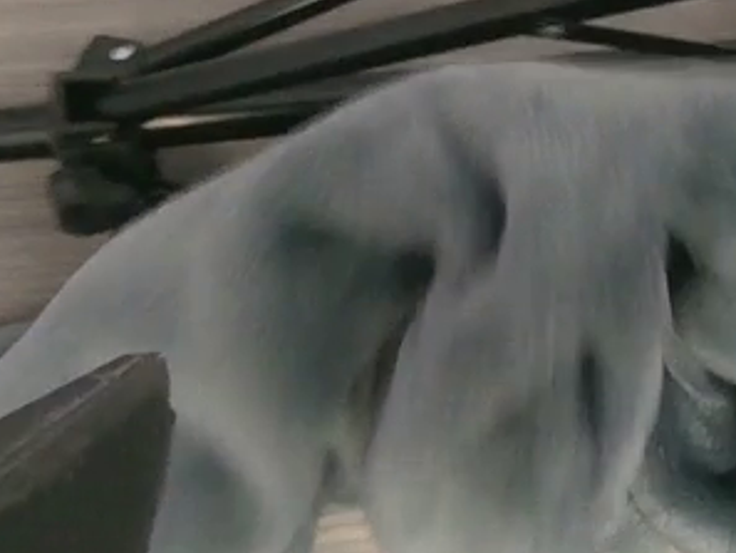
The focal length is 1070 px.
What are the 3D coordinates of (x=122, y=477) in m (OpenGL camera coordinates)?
(-0.029, -0.024, -0.135)

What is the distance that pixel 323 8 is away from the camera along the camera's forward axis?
0.40 meters

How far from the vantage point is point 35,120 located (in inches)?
14.37

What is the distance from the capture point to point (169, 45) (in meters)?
0.38

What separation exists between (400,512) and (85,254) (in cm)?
22.1

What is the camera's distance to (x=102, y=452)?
0.423ft

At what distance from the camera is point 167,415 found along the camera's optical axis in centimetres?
15.6

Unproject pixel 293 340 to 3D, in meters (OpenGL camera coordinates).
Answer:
(-0.016, -0.014, -0.248)

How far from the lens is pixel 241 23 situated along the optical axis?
39.5cm

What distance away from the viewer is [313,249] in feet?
0.79

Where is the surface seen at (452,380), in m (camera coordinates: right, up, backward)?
(0.017, -0.021, -0.215)

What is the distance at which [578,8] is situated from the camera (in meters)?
0.27

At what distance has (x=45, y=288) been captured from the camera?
1.332ft
